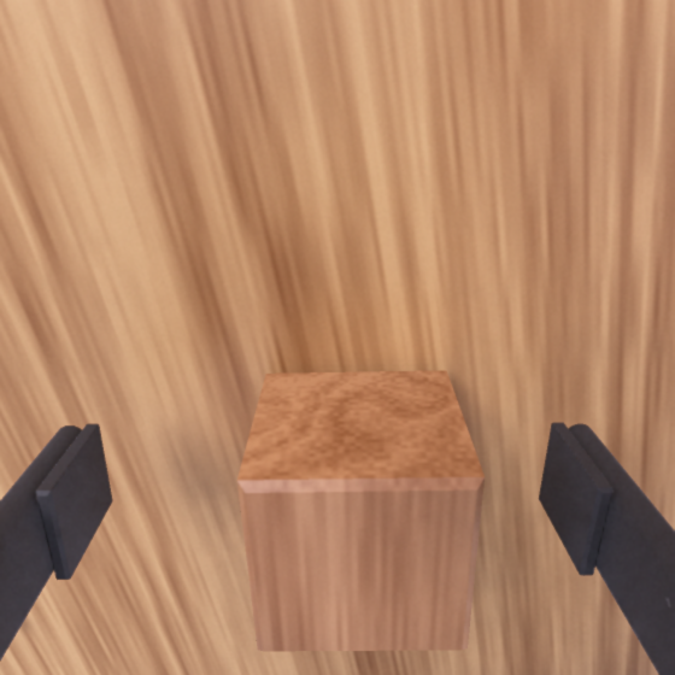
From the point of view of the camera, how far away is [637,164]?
96mm

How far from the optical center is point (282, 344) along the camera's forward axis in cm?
11.1

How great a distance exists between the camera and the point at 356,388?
0.347 ft

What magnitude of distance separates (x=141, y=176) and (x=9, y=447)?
6.8 cm

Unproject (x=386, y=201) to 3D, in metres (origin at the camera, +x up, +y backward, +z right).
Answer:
(0.024, -0.099, 0.009)

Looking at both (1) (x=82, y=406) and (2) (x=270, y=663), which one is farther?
(2) (x=270, y=663)

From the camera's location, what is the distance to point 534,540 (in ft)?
0.43

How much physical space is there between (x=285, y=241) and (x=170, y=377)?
1.46 inches

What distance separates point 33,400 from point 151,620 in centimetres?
6.6

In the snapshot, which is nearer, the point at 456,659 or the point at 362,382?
the point at 362,382

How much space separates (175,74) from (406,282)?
5.3 cm

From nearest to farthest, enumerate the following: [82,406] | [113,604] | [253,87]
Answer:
[253,87] → [82,406] → [113,604]

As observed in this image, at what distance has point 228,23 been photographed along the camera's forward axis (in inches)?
3.48

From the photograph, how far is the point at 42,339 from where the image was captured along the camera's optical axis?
11.1 cm

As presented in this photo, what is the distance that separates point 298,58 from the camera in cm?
9.0

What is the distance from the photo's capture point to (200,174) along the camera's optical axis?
0.10m

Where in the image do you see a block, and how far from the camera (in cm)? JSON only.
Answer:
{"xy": [361, 512], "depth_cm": 8.2}

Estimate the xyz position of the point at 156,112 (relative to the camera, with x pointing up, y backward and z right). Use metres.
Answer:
(0.037, -0.094, -0.030)
